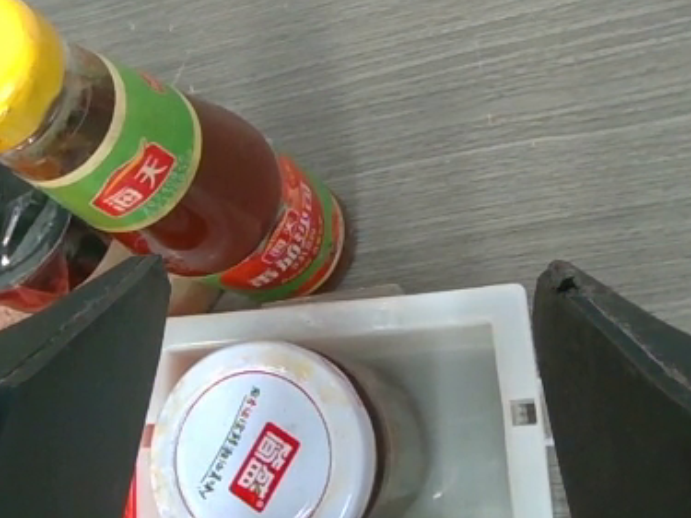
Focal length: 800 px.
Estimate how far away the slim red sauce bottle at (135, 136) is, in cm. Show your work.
Actual size ≈ 3.8 cm
Opposite edges: (89, 222), (163, 86)
Apparent size = sqrt((163 - 89)^2 + (222 - 86)^2) = 155 px
Depth = focal length * actual size / apparent size = 800 * 3.8 / 155 = 19.6 cm
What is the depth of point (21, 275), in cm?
23.3
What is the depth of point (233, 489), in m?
0.208
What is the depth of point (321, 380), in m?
0.211
